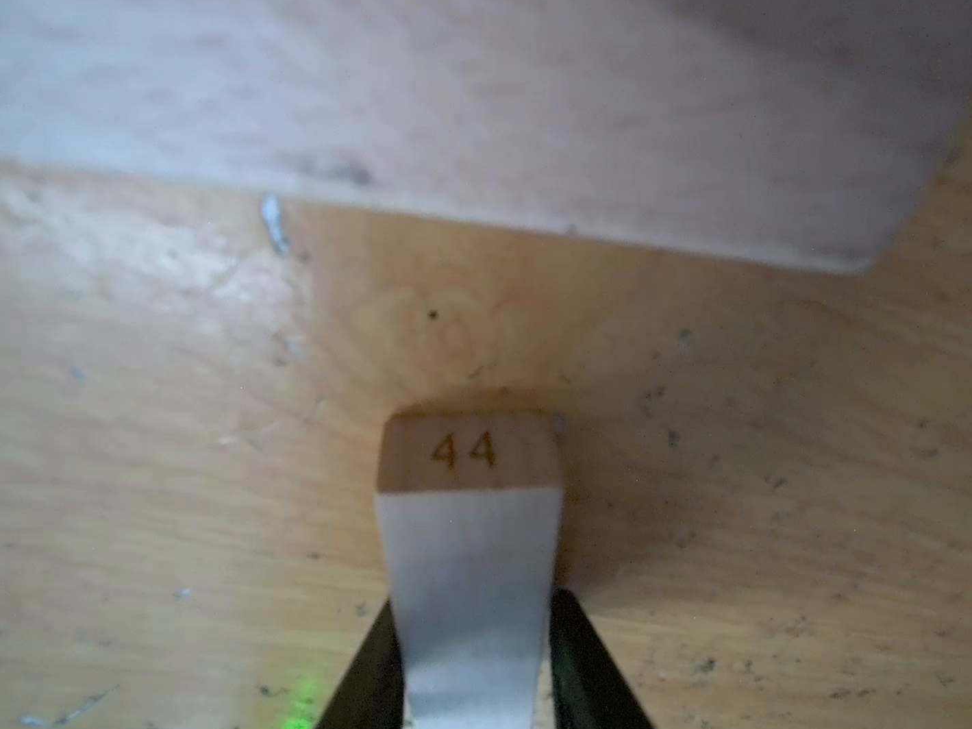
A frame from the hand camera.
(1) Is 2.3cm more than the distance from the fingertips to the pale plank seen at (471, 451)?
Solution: nope
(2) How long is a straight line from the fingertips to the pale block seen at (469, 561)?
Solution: It's 3.8cm.
